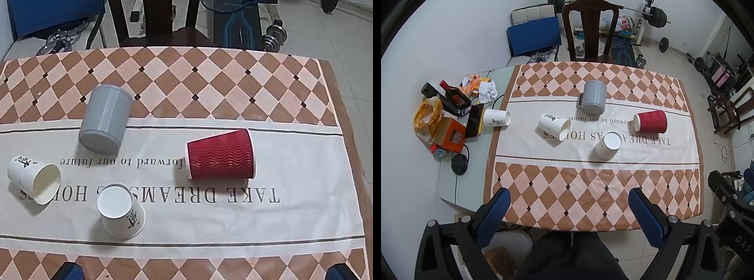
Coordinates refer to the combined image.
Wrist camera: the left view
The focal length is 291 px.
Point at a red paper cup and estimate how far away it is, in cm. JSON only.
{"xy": [220, 157], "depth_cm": 45.9}
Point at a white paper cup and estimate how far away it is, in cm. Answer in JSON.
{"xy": [119, 212], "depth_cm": 38.9}
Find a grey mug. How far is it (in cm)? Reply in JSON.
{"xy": [105, 117], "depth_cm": 46.0}
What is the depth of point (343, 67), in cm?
174.6
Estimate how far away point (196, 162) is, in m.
0.461
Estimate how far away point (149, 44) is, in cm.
110.2
